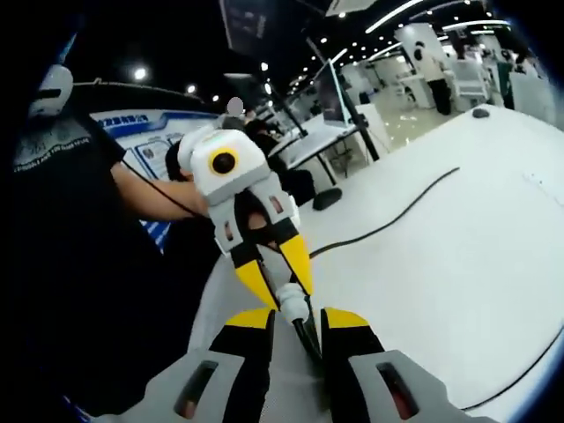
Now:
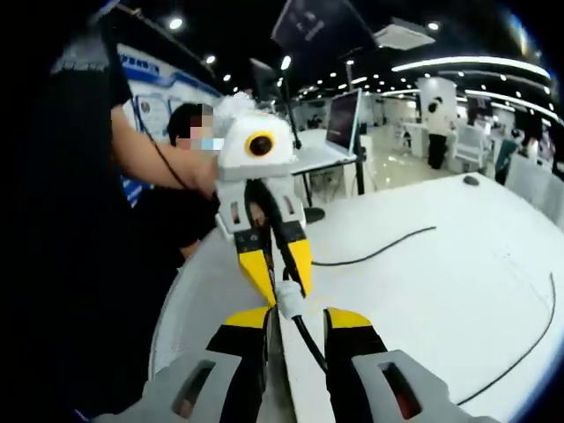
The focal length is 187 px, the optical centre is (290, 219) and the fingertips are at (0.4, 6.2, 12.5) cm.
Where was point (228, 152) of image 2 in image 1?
[200, 181]
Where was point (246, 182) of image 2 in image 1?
[234, 198]
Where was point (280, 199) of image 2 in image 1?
[267, 202]
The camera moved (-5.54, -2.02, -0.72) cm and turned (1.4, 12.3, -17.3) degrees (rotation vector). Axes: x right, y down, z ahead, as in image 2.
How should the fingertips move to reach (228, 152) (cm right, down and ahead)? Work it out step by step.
In image 1: (200, 181)
Lens distortion: too large to triangulate
Estimated depth: about 15.6 cm
Right of the camera: about -5.6 cm
Down from the camera: about -6.0 cm
From the fingertips = (right, down, depth) - fingertips = (-5.6, -6.0, 15.6) - (0.4, 6.2, 12.5) = (-6.0, -12.2, 3.1) cm
Between the fingers? no
